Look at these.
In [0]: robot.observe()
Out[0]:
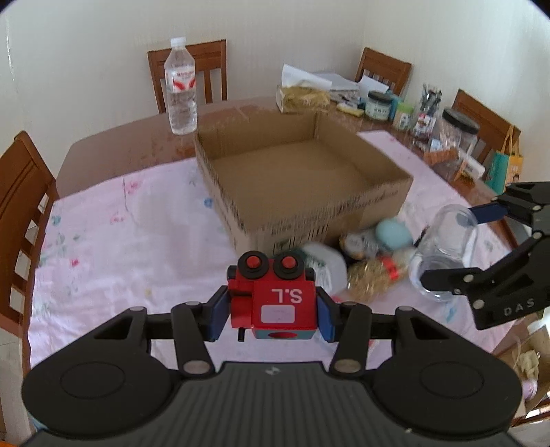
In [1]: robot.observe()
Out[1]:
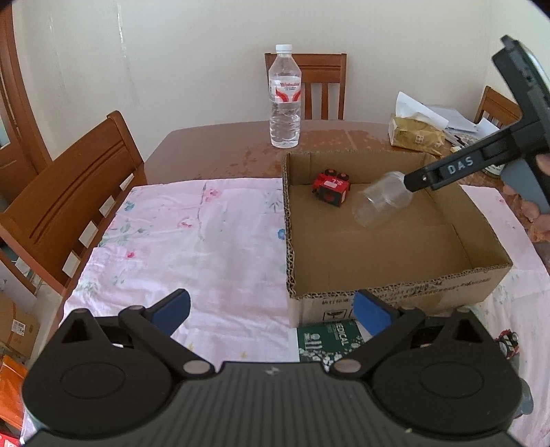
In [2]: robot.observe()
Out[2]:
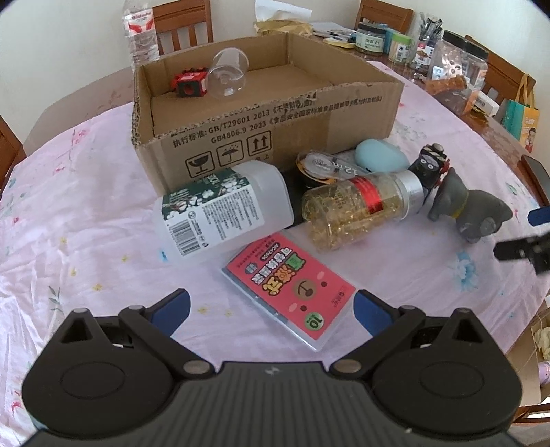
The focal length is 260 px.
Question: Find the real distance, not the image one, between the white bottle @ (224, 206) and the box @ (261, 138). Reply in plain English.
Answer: About 73 mm apart.

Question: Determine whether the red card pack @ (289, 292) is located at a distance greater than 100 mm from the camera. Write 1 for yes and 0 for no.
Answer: 1

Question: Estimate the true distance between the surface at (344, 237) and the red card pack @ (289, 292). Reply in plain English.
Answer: Straight line: 51 mm.

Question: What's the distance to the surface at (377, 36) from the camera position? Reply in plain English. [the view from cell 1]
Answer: 896 mm from the camera.

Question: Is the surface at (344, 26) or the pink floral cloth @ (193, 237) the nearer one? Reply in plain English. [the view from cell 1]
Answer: The nearer one is the pink floral cloth @ (193, 237).

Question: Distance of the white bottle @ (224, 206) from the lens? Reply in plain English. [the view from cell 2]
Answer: Maybe 142 mm.

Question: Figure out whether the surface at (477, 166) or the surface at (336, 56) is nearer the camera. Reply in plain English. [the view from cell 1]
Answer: The surface at (477, 166) is nearer the lens.

